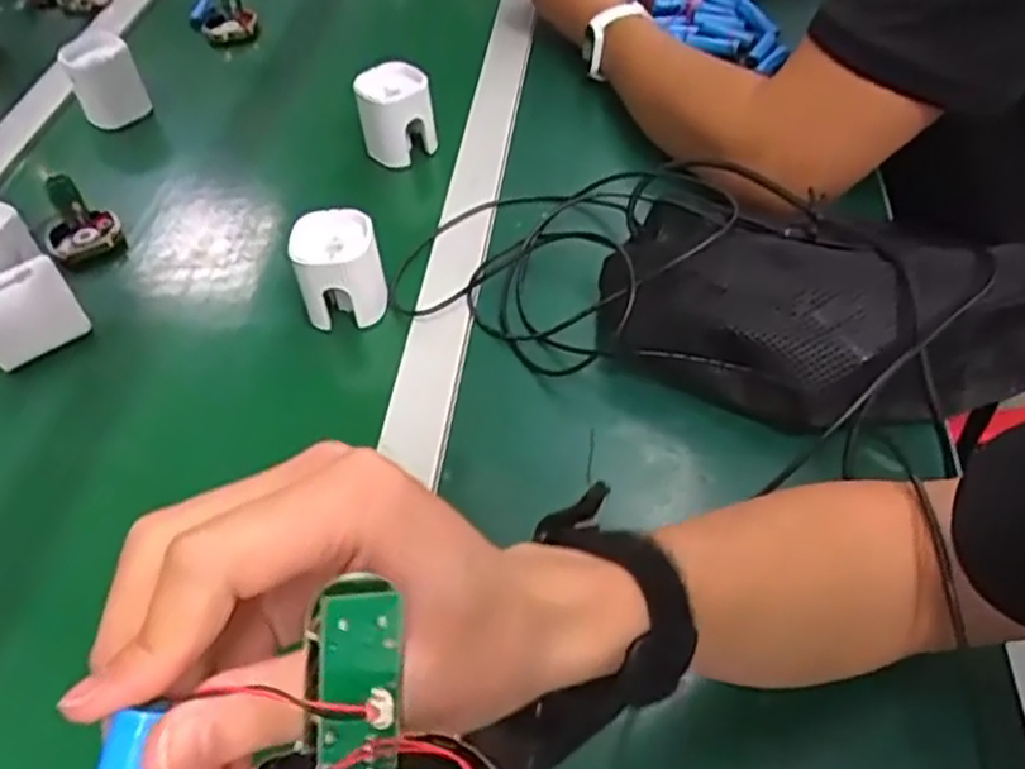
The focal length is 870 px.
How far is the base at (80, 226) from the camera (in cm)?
69.6
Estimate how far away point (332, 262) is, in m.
0.576
